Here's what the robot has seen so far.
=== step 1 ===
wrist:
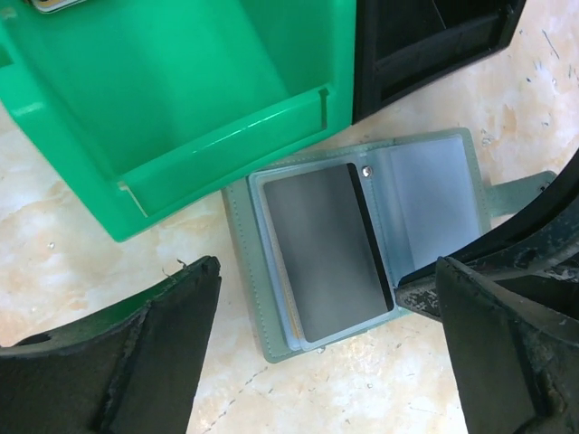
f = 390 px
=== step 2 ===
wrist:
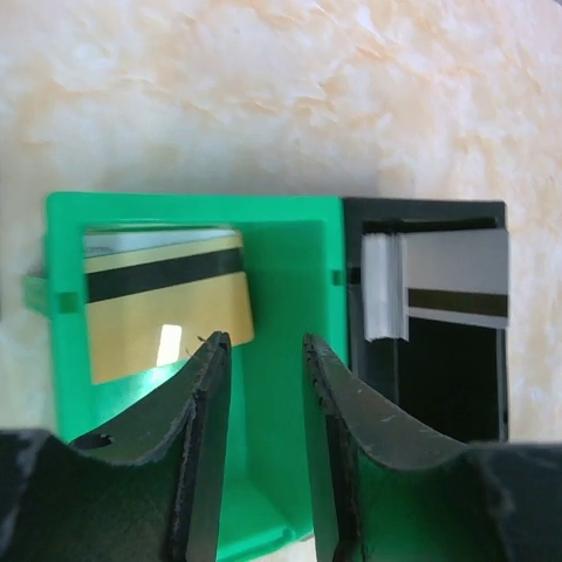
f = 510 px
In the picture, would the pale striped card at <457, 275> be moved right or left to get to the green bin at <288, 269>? left
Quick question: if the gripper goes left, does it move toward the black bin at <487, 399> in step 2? no
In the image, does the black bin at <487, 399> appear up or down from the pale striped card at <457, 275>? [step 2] down
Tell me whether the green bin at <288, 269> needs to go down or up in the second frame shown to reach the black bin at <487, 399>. down
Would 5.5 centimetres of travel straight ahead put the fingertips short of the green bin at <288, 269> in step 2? yes
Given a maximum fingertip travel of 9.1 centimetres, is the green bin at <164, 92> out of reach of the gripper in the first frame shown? yes
